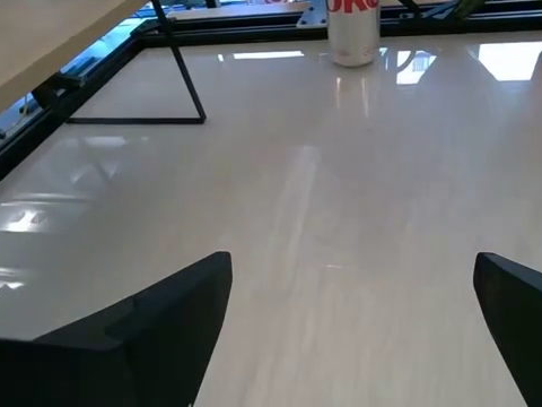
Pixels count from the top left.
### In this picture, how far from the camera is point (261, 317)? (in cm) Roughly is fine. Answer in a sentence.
Point (261, 317) sits 25 centimeters from the camera.

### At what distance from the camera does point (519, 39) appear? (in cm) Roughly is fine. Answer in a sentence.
In camera coordinates, point (519, 39) has a depth of 44 centimeters.

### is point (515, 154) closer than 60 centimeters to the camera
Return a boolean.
true

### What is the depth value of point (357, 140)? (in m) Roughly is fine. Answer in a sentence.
Relative to the camera, point (357, 140) sits at a depth of 0.36 meters.

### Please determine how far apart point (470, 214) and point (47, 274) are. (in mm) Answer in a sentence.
Measured point to point, point (470, 214) and point (47, 274) are 344 millimeters apart.

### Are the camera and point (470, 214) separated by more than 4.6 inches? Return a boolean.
true

